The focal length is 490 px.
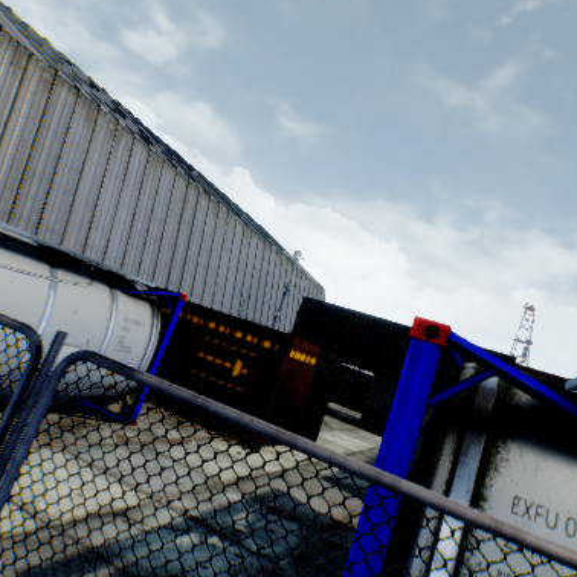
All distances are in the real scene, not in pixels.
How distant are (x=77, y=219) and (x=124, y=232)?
345cm

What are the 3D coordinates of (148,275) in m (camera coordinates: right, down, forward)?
(-8.43, -0.94, 30.68)

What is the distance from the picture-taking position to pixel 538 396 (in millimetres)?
2937

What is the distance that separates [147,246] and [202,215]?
6.44m

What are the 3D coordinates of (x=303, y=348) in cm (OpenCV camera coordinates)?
(46, 163, 1393)

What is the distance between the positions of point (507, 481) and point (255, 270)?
4152 cm

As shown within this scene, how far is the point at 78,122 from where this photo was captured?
24.9 m

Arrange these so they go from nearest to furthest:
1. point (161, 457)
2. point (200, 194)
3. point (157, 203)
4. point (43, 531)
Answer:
point (43, 531) → point (161, 457) → point (157, 203) → point (200, 194)

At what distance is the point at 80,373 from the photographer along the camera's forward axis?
9567 millimetres

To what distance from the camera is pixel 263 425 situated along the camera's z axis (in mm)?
2537

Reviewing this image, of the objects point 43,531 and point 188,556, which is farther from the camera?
point 188,556

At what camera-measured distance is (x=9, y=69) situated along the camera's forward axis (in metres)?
21.4

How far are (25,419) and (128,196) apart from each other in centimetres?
2732

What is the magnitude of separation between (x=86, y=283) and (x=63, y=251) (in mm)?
844

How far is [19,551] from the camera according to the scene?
5.07 meters

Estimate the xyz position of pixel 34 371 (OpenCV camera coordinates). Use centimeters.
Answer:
(-155, 49, 319)

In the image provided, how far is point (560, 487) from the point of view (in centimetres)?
279

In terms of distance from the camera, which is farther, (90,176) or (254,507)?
(90,176)

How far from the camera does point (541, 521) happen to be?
2.72 meters

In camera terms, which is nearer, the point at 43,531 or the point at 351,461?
the point at 351,461

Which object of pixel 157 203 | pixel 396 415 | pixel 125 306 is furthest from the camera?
pixel 157 203

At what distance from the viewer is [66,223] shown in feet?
80.9

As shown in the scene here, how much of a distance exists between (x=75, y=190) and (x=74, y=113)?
12.4ft
